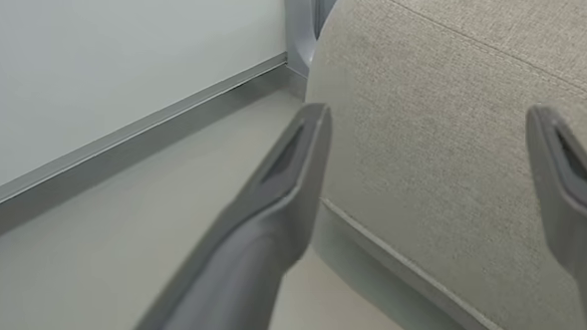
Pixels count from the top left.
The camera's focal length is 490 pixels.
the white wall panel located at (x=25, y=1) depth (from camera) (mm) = 472
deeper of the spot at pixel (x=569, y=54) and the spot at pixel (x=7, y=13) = spot at pixel (x=7, y=13)
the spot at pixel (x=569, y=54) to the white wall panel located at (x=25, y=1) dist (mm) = 460
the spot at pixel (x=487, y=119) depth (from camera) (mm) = 302
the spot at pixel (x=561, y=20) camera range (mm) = 291
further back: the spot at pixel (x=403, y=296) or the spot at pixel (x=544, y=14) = spot at pixel (x=403, y=296)
